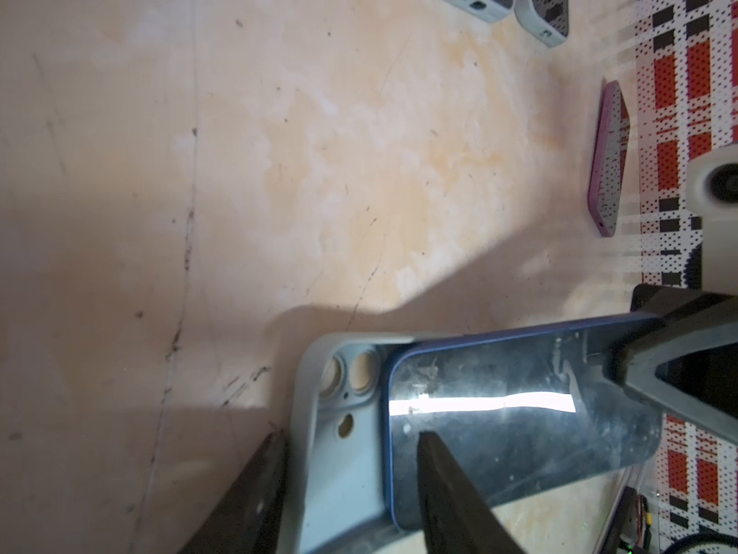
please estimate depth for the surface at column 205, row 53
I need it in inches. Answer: 3 in
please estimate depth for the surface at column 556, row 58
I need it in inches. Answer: 10 in
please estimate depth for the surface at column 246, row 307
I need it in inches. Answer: 4 in
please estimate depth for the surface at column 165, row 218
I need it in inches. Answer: 3 in
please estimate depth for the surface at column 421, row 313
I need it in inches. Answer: 6 in
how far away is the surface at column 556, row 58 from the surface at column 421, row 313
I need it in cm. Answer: 24 cm
